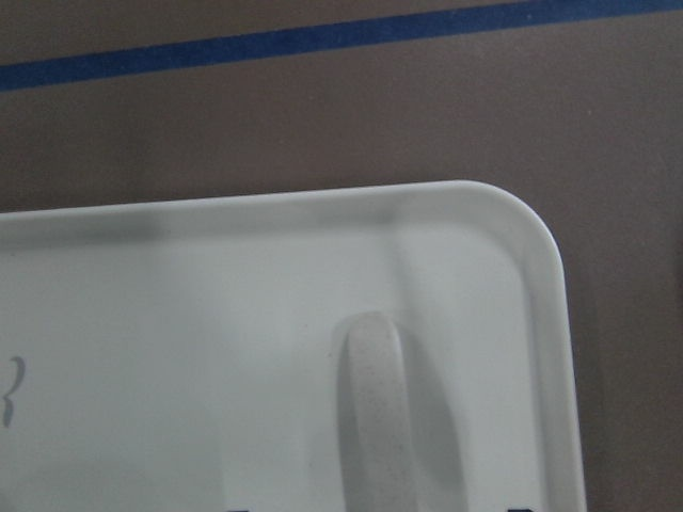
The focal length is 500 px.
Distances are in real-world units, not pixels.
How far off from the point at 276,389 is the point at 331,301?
0.035 metres

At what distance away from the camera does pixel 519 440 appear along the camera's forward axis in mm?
168

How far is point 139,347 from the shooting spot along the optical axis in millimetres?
172

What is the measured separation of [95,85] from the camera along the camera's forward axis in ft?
0.589

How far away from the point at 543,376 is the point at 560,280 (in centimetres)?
3.3

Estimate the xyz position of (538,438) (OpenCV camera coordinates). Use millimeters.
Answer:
(66, 61, 167)

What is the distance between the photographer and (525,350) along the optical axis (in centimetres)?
16.9

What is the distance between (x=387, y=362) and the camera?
0.169m

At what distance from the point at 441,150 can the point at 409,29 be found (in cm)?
4.6

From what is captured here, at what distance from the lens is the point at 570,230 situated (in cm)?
17.4

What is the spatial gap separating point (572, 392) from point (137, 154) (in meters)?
0.170

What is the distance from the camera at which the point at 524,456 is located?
6.58 inches

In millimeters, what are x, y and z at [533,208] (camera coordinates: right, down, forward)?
(67, -18, 174)

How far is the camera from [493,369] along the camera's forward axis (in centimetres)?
16.9

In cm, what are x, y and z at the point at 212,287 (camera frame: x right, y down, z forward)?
(-4.5, 1.0, 17.3)

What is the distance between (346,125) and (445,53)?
0.044m

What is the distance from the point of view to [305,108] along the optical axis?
17.8cm

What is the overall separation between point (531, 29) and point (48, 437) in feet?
0.732
